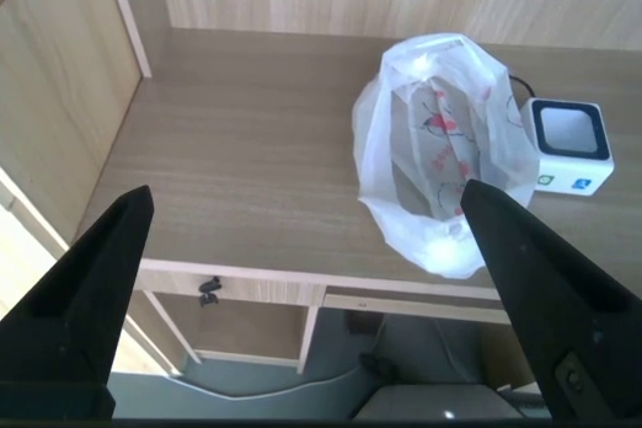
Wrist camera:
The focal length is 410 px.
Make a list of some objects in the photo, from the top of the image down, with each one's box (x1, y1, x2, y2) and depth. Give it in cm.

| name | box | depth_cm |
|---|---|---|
| white plastic bag | [353, 33, 539, 278] | 61.4 |
| white cube device | [520, 98, 614, 196] | 51.8 |

